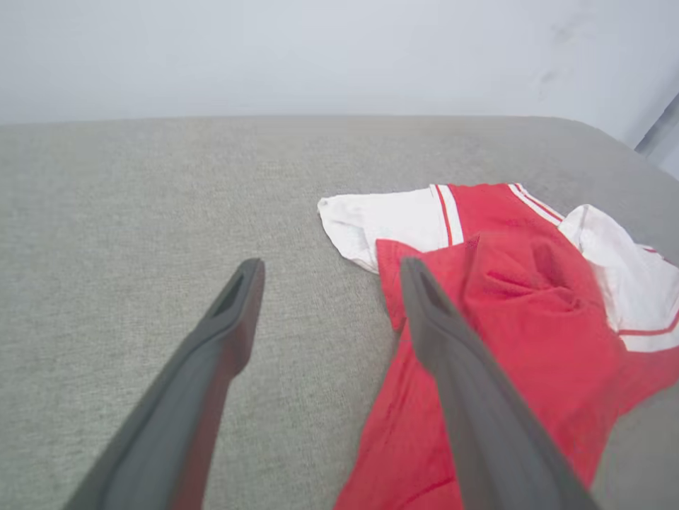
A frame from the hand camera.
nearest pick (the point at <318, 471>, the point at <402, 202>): The point at <318, 471>
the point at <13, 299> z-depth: 21.8 cm
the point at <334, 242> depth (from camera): 28.1 cm
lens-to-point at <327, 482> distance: 18.7 cm
